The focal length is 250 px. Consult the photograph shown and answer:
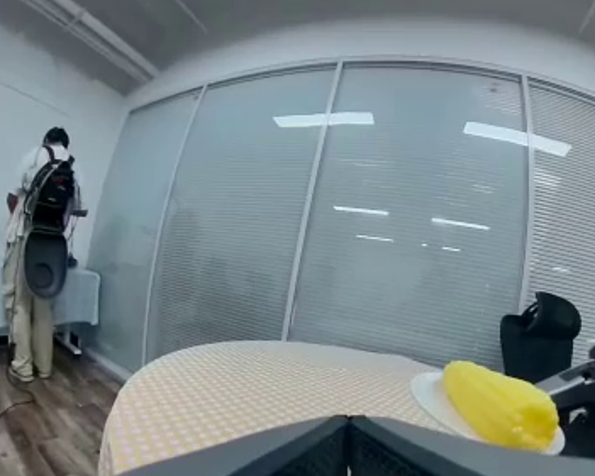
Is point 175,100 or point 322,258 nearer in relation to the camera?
point 322,258

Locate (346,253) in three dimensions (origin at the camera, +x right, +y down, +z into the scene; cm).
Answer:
(23.7, 7.0, 122.7)

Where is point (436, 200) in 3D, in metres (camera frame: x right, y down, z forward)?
(0.647, -0.199, 1.120)

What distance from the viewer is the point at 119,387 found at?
1568mm

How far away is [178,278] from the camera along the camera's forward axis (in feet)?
5.30

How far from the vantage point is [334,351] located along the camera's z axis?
89.7 centimetres

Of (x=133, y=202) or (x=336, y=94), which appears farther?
(x=133, y=202)

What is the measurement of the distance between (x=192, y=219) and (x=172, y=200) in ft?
0.92

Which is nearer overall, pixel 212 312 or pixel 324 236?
pixel 324 236

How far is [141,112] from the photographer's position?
233.7 cm

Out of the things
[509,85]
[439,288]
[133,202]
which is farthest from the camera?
[133,202]

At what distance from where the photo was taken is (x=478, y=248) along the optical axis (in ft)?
3.25

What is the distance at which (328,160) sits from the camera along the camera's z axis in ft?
4.57

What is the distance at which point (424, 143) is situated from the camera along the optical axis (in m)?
1.21

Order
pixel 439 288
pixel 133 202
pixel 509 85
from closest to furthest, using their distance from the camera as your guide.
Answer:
1. pixel 439 288
2. pixel 509 85
3. pixel 133 202

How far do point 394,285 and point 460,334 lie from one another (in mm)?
380

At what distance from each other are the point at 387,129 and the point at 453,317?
3.342 feet

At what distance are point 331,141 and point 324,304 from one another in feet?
2.90

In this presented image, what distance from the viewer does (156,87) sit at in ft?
7.60

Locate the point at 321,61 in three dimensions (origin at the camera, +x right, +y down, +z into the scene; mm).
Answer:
(119, -1164, 1584)

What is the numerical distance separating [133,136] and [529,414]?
297.5 centimetres

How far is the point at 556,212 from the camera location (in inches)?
34.31

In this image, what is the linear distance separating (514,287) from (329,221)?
94.2 centimetres
